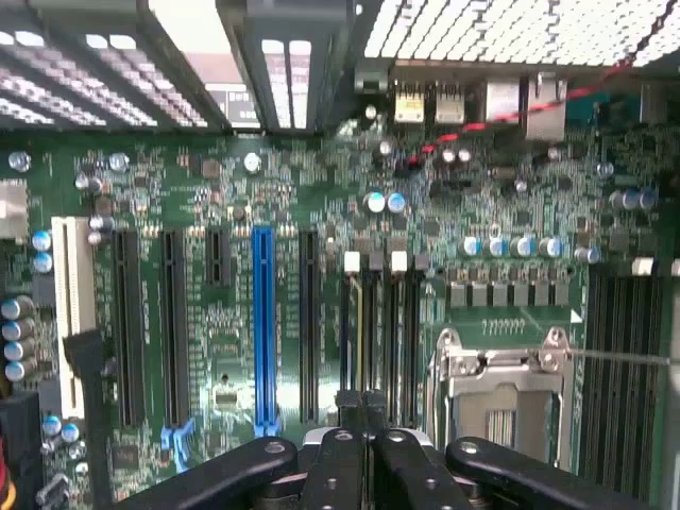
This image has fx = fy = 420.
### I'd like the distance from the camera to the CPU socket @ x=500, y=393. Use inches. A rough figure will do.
8

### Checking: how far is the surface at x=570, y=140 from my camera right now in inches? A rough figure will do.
8

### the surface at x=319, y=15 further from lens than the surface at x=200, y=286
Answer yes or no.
no

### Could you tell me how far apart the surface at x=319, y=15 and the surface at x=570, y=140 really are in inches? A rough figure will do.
7

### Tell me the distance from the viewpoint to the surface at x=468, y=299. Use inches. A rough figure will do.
8

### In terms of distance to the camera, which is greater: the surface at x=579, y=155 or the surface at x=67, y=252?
surface at x=579, y=155

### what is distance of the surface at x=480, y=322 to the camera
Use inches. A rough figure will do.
8

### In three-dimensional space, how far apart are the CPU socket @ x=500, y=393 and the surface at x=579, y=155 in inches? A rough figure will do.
5

